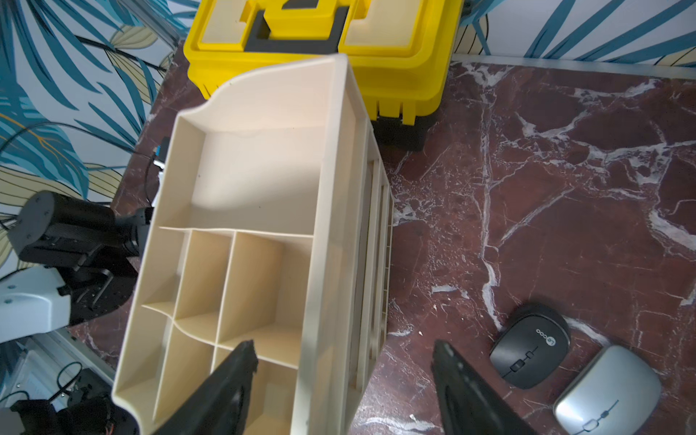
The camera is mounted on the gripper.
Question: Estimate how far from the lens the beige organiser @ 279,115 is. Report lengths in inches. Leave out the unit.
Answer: 7.1

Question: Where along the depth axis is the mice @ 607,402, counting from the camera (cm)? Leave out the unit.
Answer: 26.7

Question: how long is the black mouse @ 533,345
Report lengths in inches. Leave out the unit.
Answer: 3.9

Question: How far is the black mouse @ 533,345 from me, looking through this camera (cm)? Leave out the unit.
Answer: 28.8

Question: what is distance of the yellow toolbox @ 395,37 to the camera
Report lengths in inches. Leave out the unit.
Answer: 9.7

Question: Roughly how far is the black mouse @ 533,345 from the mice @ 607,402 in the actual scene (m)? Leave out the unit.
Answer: 0.083

